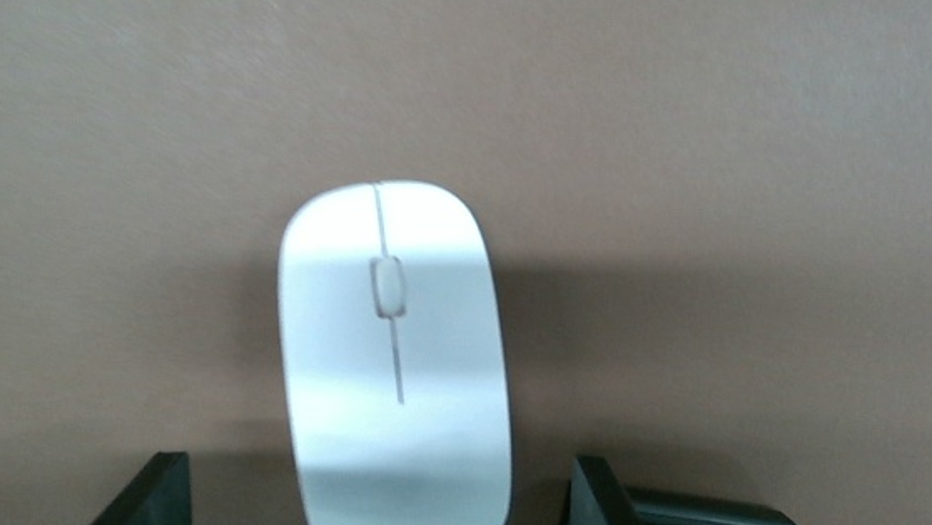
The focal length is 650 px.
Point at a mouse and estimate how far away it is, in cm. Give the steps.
Location: (386, 288)
Endpoints: (287, 386), (503, 365)
Size in the image = √((503 - 287)² + (386 - 365)²) = 217 px
True size ≈ 5.7 cm
Depth = focal length × true size / size in the image = 650 × 5.7 / 217 = 17.1 cm
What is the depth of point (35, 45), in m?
0.17
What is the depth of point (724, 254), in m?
0.20
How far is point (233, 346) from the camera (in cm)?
18.6
